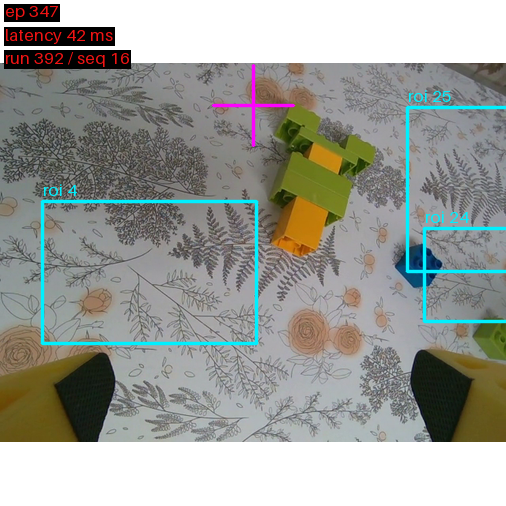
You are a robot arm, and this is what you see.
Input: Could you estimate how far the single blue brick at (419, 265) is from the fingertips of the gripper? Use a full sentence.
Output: The Euclidean distance from the gripper fingertips to the single blue brick at (419, 265) is 272 millimetres.
